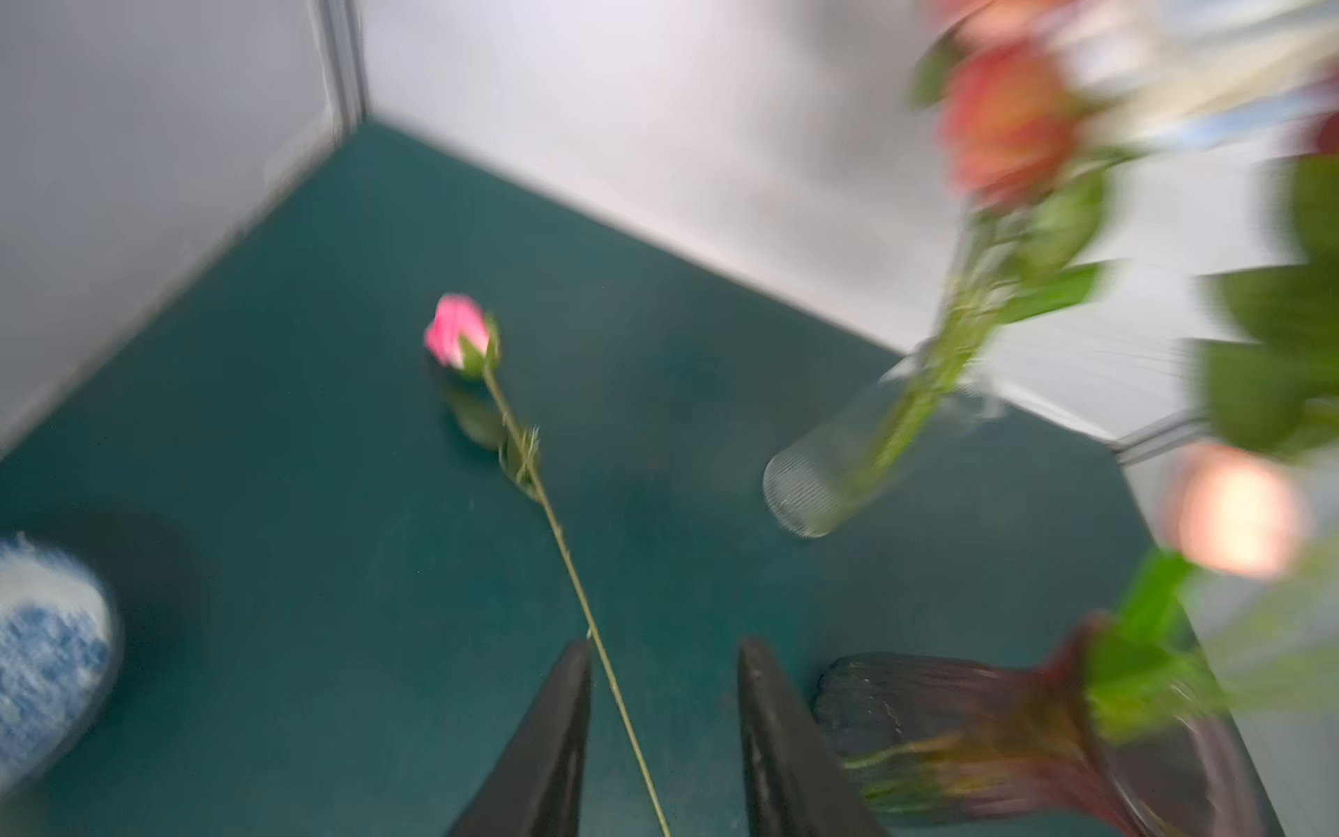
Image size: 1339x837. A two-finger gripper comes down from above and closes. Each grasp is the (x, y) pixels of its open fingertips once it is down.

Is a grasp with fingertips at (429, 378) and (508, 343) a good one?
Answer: Yes

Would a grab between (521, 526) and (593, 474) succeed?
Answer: No

